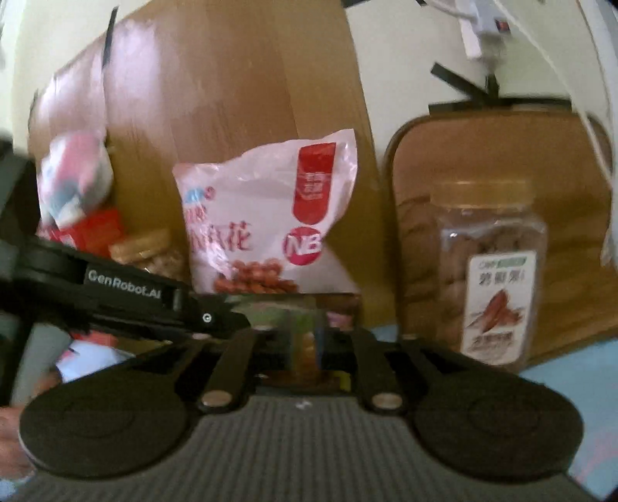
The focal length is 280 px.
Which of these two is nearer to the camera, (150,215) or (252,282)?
(252,282)

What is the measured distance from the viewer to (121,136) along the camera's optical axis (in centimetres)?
37.8

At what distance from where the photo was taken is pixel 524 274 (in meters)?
0.157

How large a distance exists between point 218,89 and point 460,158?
0.308m

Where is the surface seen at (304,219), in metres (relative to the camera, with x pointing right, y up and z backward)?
(0.003, 0.029, -0.300)

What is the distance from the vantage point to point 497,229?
162 mm

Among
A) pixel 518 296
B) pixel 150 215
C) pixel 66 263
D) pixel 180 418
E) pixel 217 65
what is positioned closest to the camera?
pixel 180 418

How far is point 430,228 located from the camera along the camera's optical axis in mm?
307

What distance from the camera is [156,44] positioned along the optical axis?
31.3cm

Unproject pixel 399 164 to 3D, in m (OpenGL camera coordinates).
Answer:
(0.110, 0.093, -0.302)

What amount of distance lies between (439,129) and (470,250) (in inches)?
6.82

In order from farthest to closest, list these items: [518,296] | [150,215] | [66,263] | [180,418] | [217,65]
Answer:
[150,215]
[217,65]
[518,296]
[66,263]
[180,418]

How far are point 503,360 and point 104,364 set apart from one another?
0.458 metres

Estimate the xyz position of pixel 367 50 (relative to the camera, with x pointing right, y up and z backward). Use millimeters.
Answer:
(78, 231, -275)

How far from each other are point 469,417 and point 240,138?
0.360 meters

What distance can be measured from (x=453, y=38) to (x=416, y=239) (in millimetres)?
258

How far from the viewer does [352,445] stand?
0.044m

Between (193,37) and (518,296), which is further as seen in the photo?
(193,37)

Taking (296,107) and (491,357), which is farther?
(296,107)

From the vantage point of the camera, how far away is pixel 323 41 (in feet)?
0.916

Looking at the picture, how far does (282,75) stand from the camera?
0.304m

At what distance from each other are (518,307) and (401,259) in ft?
0.585

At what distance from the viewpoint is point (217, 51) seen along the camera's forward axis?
0.304 meters
